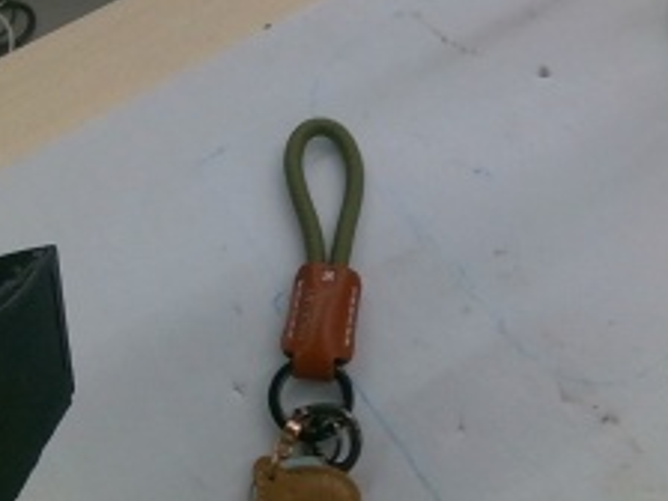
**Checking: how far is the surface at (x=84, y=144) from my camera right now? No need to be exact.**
About 26 cm from the camera.

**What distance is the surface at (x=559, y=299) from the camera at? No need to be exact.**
Looks like 23 cm.

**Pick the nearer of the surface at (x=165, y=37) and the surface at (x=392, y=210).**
That's the surface at (x=392, y=210).

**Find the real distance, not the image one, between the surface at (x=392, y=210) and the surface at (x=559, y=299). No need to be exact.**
Somewhere around 7 cm.

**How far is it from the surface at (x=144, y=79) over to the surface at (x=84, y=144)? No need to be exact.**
I get 5 cm.

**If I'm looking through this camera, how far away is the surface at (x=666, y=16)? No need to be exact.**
The depth is 29 cm.

